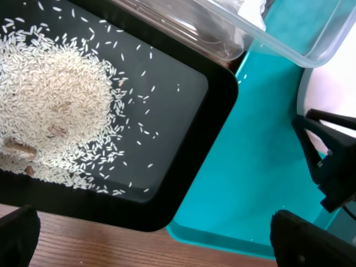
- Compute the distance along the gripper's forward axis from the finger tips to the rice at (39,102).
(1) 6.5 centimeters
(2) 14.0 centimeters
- (2) 14.0 centimeters
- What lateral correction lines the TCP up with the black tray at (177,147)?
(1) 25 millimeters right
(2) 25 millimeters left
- (1) 25 millimeters right
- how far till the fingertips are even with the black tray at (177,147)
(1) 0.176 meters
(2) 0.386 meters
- (1) 0.176 meters
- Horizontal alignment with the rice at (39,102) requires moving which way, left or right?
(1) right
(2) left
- (2) left
